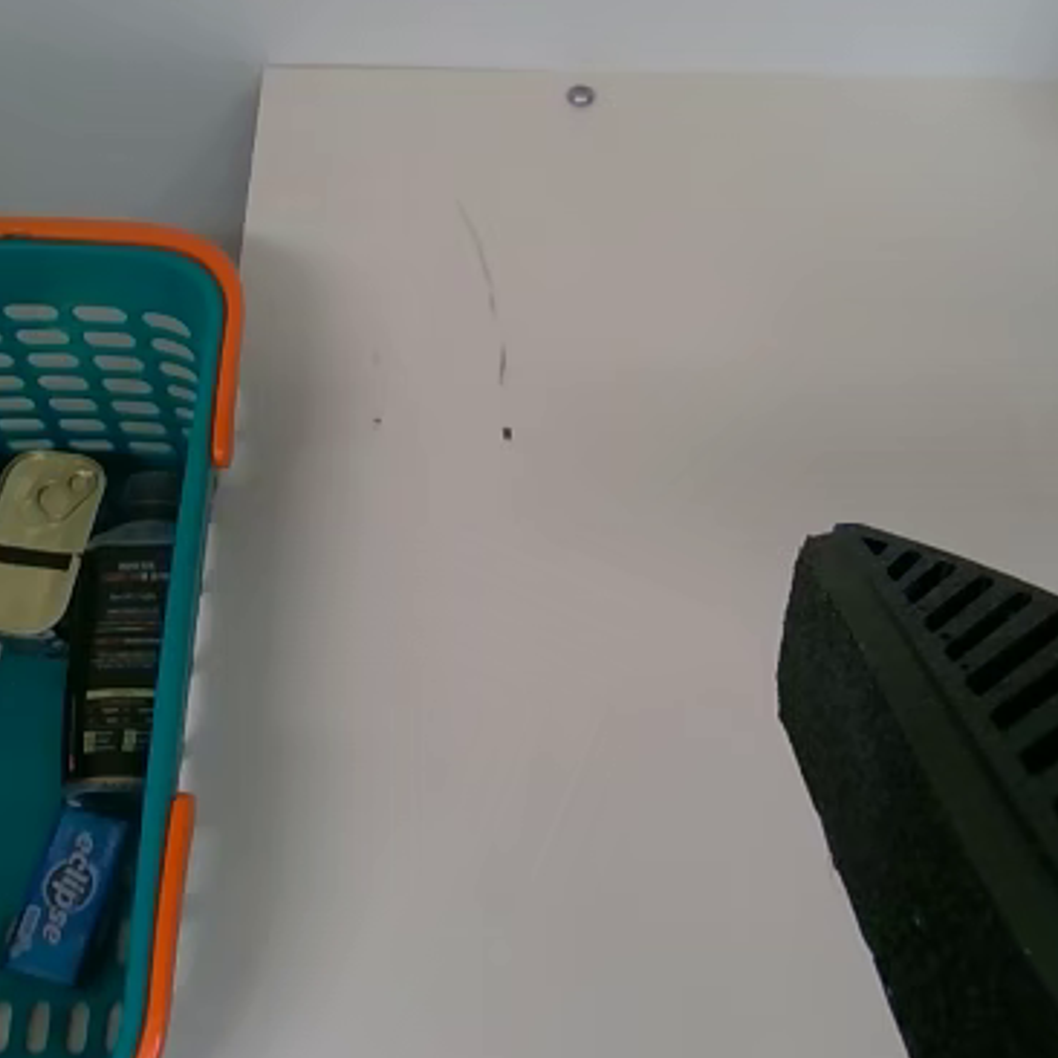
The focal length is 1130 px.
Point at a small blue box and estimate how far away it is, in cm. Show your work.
Position in the image: (79, 874)
Endpoints: (33, 881), (105, 911)
Apparent span = sqrt((105 - 33)^2 + (911 - 881)^2) = 78 px
Actual span: about 3.8 cm
Distance = focal length * actual span / apparent span = 1130 * 3.8 / 78 = 55.1 cm
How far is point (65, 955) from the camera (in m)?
0.512
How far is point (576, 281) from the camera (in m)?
0.547
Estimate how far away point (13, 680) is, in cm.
59.6
